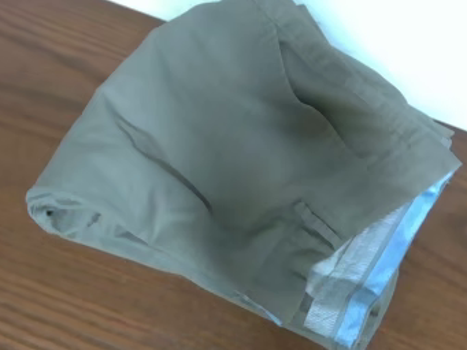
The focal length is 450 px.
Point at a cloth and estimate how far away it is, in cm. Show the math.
Pixel: (249, 168)
Opposite edges: (104, 83), (413, 237)
Apparent size = √((413 − 104)² + (237 − 83)²) = 345 px
Physical size ≈ 26.6 cm
Depth = focal length × physical size ÷ apparent size = 450 × 26.6 ÷ 345 = 34.7 cm
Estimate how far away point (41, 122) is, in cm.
38.5
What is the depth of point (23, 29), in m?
0.41
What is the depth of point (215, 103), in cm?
35.6
